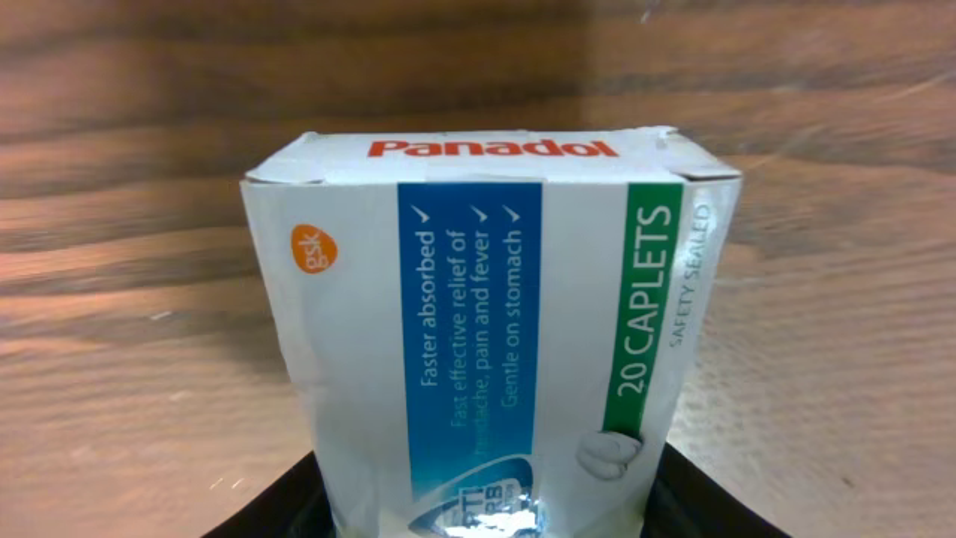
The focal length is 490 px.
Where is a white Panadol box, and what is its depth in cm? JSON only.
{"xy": [489, 260], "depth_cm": 5.3}
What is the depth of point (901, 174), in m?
0.091
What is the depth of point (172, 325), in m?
0.099
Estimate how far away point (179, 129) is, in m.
0.084
